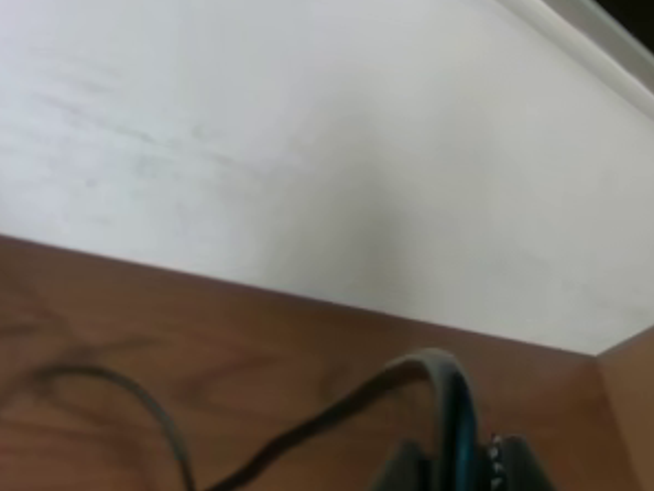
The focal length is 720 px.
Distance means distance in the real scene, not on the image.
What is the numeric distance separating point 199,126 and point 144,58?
6.7 centimetres

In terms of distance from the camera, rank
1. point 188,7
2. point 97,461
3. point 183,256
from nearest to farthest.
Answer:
1. point 188,7
2. point 97,461
3. point 183,256

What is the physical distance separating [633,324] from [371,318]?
0.442 meters

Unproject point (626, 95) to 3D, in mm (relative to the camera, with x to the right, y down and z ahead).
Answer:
(233, -117, 526)

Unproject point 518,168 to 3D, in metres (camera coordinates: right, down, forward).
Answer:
(0.160, -0.065, 0.580)

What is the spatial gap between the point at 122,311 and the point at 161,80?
0.210 meters

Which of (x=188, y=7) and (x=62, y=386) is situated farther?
(x=62, y=386)

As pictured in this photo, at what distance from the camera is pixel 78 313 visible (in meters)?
0.558

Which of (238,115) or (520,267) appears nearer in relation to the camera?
(238,115)

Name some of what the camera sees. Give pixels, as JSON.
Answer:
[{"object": "black cable", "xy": [148, 465]}]

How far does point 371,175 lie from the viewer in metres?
0.557

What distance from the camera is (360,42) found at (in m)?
0.435

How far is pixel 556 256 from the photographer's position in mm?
739

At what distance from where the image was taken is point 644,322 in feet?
3.181

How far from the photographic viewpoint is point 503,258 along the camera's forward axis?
71.8 centimetres

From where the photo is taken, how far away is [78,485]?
0.497m

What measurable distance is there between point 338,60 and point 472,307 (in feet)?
1.444

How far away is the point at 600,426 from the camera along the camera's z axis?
3.193 ft
